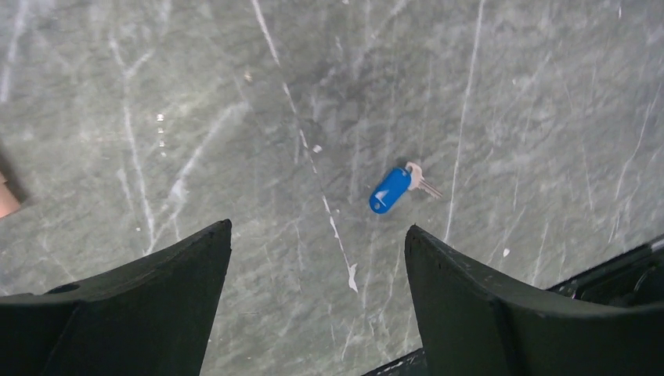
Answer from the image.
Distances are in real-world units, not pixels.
How much is the distance from the point at (82, 46) to the point at (175, 227)? Round it. Tell me briefly.
Answer: Somewhere around 6 inches.
Of the point at (141, 155) and the point at (344, 244), which has the smaller depth? Answer in a sentence.
Answer: That would be the point at (141, 155).
What is the direct line distance between the point at (467, 98) and the point at (345, 197)? Round it. Tell me briefly.
Answer: Around 6 inches.
